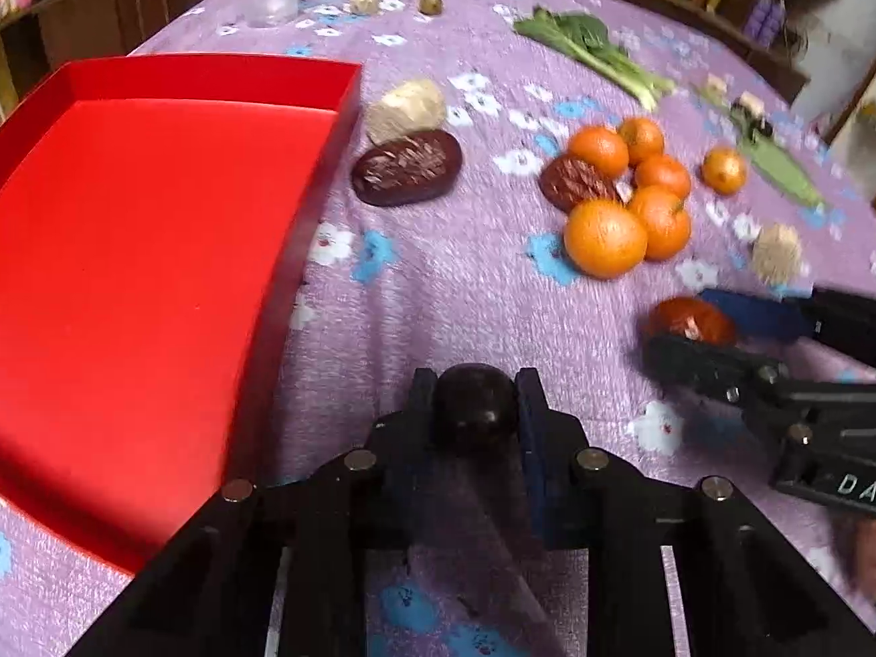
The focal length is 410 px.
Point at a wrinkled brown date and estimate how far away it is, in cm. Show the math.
Pixel: (416, 167)
Opposite edges: (351, 181), (462, 157)
Size in pixels = √((462 − 351)² + (181 − 157)²) = 114 px
Actual size ≈ 5.0 cm
Depth = focal length × actual size / size in pixels = 410 × 5.0 / 114 = 18.0 cm
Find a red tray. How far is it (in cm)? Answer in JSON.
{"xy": [126, 243], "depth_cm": 13.0}
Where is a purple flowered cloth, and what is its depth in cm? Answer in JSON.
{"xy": [464, 276], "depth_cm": 16.5}
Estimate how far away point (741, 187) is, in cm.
24.2
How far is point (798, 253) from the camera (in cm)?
19.1
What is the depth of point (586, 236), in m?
0.160
